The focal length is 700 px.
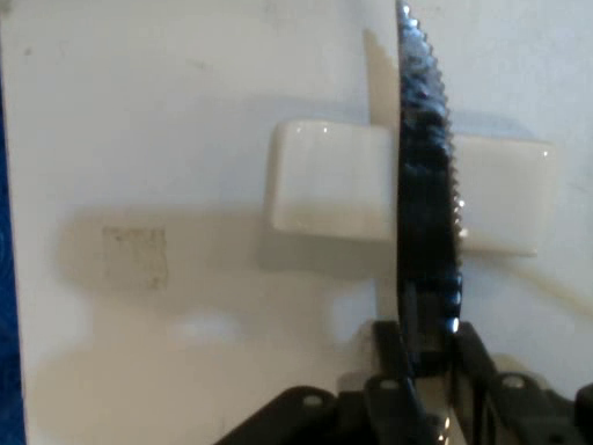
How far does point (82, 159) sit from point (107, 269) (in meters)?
0.03

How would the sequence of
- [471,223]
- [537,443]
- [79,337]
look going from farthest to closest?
[79,337]
[471,223]
[537,443]

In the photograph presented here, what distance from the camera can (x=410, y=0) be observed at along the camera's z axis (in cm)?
19.9

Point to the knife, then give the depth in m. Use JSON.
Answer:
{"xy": [426, 195], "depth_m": 0.176}

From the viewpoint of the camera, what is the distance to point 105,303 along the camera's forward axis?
213mm

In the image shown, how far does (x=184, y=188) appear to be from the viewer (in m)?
0.21

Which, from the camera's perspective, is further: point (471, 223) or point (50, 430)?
point (50, 430)

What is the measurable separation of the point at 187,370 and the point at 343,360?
0.157 feet

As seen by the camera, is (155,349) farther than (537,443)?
Yes

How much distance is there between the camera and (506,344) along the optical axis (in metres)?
0.21

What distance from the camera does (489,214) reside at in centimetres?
19.4

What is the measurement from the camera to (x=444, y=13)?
0.652 ft

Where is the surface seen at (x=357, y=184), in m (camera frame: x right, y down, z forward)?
(0.017, -0.010, 0.195)

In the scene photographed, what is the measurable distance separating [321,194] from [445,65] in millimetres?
51

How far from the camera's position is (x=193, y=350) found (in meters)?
0.21

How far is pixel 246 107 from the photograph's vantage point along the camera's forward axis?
0.673 feet

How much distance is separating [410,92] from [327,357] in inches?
3.30

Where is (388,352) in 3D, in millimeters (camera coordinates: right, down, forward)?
(21, 30, 160)
